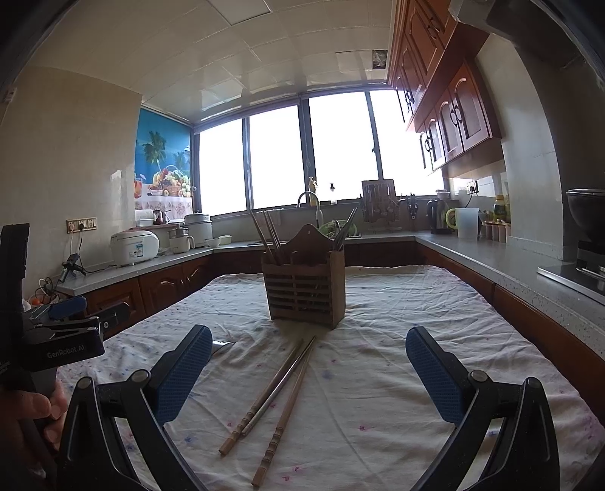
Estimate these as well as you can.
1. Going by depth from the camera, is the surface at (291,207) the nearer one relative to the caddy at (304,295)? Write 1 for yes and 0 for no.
0
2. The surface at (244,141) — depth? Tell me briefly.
87.6 inches or so.
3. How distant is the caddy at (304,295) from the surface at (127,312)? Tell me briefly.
12.0 inches
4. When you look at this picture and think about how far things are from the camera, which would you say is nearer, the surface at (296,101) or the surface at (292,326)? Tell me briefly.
The surface at (292,326), by the look of it.
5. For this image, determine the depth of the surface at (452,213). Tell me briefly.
39.6 inches or so.
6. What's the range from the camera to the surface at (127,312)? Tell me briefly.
Approximately 6.4 inches.
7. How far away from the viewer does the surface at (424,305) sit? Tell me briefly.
It's roughly 17.2 inches from the lens.
